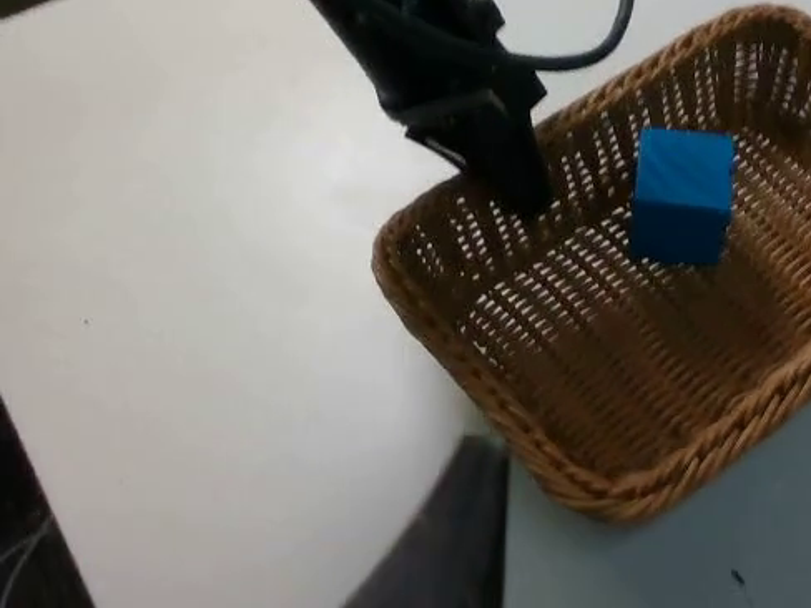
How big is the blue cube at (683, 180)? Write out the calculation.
Physical size: about 7.6 cm
Edges: (677, 262), (687, 131)
Apparent size = sqrt((687 - 677)^2 + (262 - 131)^2) = 131 px
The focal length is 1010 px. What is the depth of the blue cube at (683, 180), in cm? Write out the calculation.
Depth = focal length * physical size / apparent size = 1010 * 7.6 / 131 = 58.6 cm
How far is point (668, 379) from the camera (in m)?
0.55
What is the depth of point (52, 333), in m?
0.58
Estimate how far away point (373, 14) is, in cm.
42.9
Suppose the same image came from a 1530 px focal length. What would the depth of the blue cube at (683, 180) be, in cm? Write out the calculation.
Depth = focal length * physical size / apparent size = 1530 * 7.6 / 131 = 88.8 cm
